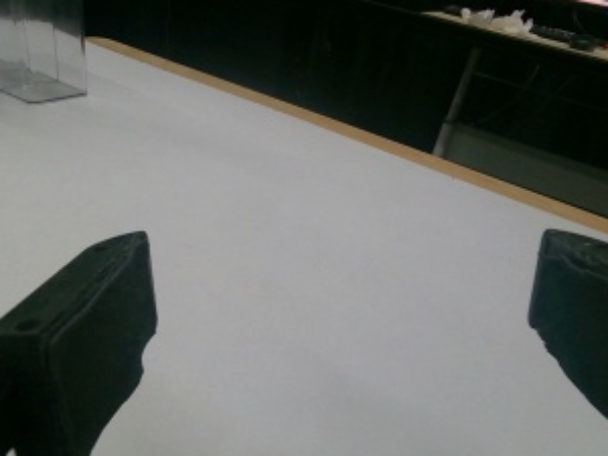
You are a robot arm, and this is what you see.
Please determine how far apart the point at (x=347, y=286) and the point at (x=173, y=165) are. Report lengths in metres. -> 0.166 m
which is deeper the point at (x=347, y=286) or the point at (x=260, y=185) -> the point at (x=260, y=185)
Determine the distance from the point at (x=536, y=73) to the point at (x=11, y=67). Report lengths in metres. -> 1.580 m
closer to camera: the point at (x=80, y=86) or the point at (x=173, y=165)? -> the point at (x=173, y=165)
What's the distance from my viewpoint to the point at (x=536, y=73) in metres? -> 1.489 m
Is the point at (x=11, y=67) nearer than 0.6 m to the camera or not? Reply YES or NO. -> YES
